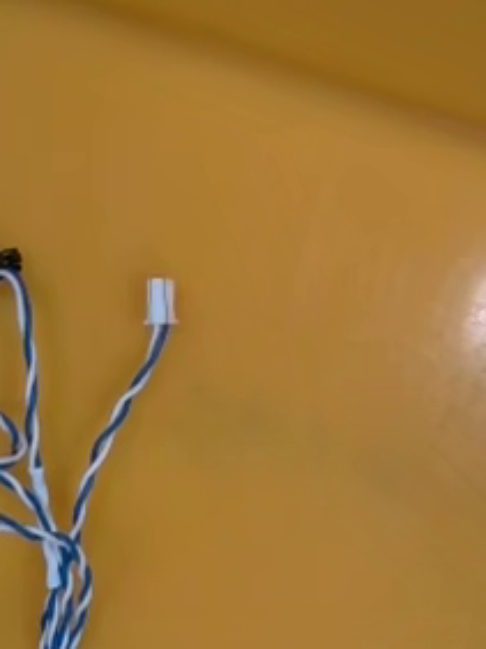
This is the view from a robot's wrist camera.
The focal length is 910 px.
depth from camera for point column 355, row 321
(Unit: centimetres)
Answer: 17.6 centimetres
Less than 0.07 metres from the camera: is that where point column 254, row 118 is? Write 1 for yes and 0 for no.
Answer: 0
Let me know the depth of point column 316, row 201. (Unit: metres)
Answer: 0.173 metres
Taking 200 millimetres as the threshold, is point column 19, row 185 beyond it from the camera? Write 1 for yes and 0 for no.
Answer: 0
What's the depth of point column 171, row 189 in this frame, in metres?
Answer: 0.169 metres
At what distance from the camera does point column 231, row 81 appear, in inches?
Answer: 6.7 inches
